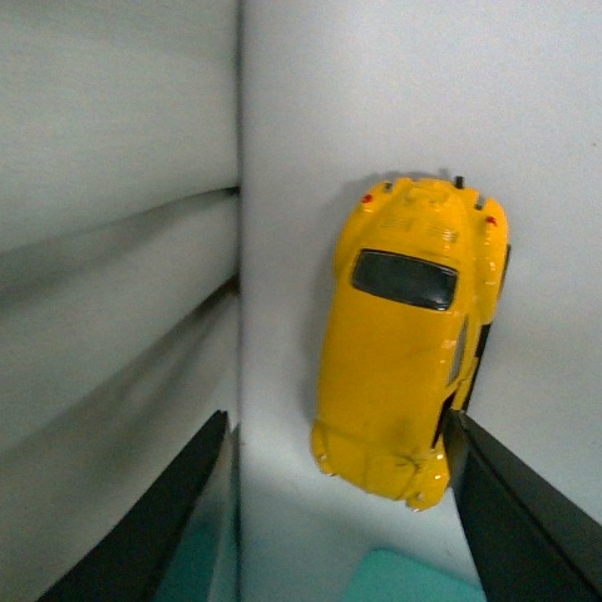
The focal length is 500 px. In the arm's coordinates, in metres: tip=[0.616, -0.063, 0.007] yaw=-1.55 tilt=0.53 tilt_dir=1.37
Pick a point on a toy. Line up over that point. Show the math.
Toy: pixel (423, 251)
Going straight down, the gripper lands at: (379, 351)
Gap right in the image ≈ 0.006 m
Gap up in the image ≈ 0.026 m
Image right, in the arm's axes = (cos(yaw), sin(yaw)) = (cos(-1.55), sin(-1.55)) = (0.021, -1.000)
Image up, in the arm's axes = (-sin(yaw), cos(yaw)) = (1.000, 0.021)
Move = gap right × image right + gap up × image up = 0.006 × (0.021, -1.000) + 0.026 × (1.000, 0.021) = (0.026, -0.005) m
Target = tip + move = (0.616, -0.063) + (0.026, -0.005) = (0.642, -0.068) m
Length of the move = √(0.026² + (-0.005)²) = 0.026 m
Lined up before the move (within 0.02 m)? 0.026 ≥ 0.02, so no
